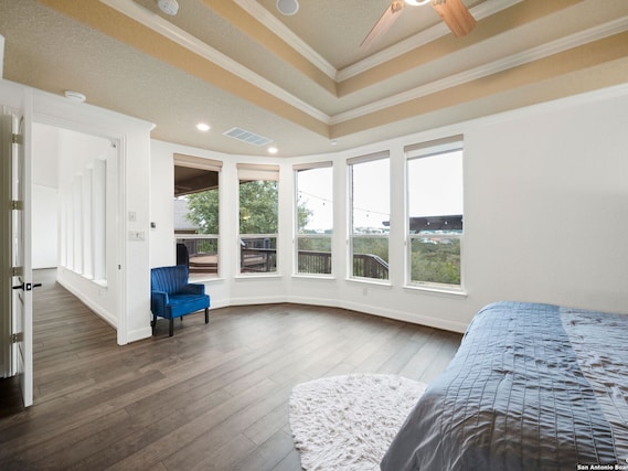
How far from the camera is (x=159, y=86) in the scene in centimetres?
251

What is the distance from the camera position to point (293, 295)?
491 cm

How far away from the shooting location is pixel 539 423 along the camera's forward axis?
2.90 feet

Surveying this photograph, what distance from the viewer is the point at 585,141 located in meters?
2.69

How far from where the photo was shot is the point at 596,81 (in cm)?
239

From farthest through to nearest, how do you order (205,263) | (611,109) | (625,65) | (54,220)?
(54,220), (205,263), (611,109), (625,65)

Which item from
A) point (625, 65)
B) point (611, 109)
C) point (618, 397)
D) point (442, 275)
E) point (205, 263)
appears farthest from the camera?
point (205, 263)

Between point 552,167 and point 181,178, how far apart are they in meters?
4.94

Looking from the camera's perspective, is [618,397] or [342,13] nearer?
[618,397]

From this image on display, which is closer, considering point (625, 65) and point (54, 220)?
point (625, 65)

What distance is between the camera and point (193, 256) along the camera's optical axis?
4.49 m

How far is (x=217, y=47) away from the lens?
242 centimetres

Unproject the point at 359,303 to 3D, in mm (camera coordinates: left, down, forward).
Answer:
(-749, 1123, 4397)

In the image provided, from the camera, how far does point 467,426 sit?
3.07 ft

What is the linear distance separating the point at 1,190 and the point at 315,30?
3.19 metres

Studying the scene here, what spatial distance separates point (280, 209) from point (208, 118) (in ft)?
6.75

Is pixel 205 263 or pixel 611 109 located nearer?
pixel 611 109

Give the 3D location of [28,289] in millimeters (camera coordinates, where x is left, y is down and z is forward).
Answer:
(2117, 400, 2033)

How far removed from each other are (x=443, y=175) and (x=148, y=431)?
13.2 ft

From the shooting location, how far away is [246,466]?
1510 mm

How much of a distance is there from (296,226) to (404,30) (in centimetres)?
325

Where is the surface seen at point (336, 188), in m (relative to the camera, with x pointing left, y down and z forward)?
(-0.39, -0.82, 4.62)

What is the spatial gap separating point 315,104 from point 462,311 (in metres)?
3.28
